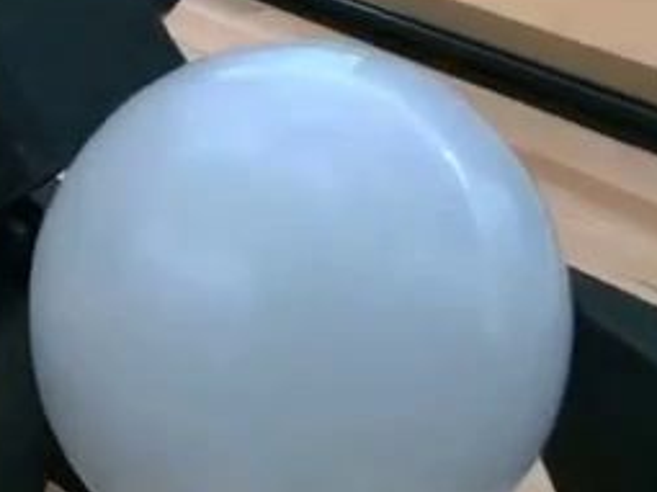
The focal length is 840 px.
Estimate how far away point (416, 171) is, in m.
0.080
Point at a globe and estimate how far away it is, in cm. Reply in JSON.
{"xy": [300, 305], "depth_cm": 7.4}
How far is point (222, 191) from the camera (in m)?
0.078
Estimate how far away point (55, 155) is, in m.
0.103
